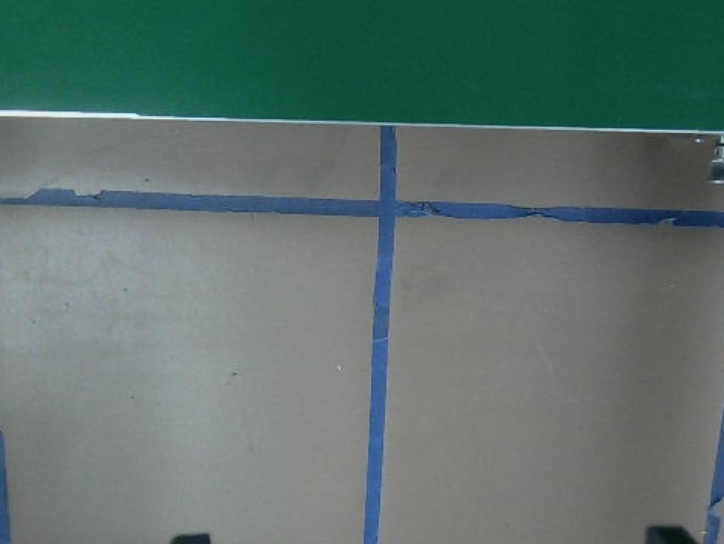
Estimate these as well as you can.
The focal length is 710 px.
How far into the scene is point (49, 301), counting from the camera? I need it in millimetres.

450 mm from the camera.

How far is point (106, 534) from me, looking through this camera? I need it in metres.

About 0.479 m.

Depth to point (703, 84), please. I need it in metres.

About 0.363 m from the camera.

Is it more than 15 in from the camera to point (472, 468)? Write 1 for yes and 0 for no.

1

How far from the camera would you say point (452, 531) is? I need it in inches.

Estimated at 19.1 in.

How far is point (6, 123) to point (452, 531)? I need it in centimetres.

They're about 38.8 cm apart.

